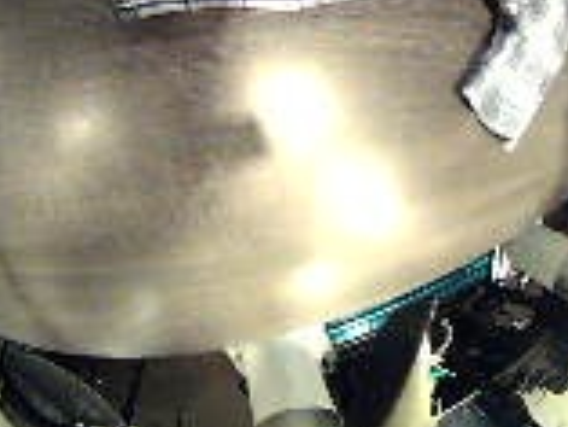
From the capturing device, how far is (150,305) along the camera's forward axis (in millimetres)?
229

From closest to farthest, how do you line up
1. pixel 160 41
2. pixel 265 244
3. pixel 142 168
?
pixel 160 41, pixel 142 168, pixel 265 244

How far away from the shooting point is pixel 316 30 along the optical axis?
0.490 feet

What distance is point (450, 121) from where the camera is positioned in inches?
7.42

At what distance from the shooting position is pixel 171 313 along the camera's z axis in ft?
0.772

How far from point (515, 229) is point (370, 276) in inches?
8.16

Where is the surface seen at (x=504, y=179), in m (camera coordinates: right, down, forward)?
(0.229, -0.025, 0.227)

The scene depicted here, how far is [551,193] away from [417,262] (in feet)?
0.771

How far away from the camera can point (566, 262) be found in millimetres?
277

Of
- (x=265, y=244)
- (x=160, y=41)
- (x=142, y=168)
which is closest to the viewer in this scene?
(x=160, y=41)

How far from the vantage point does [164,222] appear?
0.648 ft

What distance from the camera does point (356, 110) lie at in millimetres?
177

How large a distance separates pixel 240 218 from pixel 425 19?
0.201 metres

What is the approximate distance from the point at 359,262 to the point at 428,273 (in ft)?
0.289

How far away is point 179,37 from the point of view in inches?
5.67

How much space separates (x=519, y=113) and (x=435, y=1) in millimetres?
142

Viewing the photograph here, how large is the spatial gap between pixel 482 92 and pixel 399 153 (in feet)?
0.297

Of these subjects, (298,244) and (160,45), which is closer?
(160,45)

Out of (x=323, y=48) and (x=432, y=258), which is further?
(x=432, y=258)

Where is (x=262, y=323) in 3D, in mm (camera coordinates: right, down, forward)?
(-23, 99, 254)

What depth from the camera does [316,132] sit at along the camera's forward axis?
18.1cm

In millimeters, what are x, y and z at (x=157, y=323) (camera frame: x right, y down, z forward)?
(-114, 99, 240)

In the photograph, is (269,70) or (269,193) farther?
(269,193)
